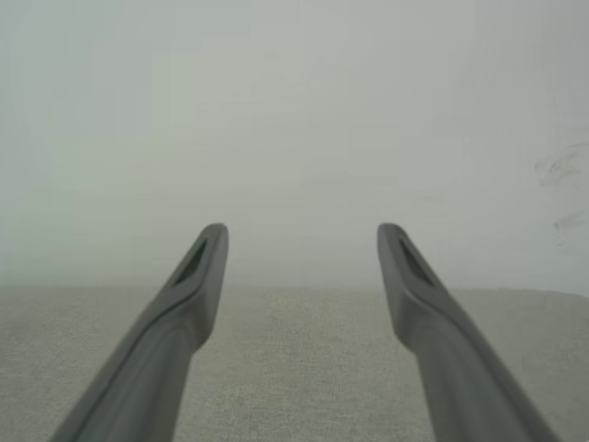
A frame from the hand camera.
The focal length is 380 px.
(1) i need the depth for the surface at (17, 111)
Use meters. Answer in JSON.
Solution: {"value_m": 0.61}
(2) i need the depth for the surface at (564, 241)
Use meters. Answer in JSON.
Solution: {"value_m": 0.58}
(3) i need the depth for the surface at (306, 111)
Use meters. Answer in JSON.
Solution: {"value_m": 0.56}
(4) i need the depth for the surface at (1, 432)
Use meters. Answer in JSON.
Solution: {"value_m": 0.29}
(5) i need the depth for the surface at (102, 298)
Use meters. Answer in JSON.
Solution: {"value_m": 0.49}
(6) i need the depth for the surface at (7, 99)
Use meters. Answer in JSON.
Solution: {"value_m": 0.61}
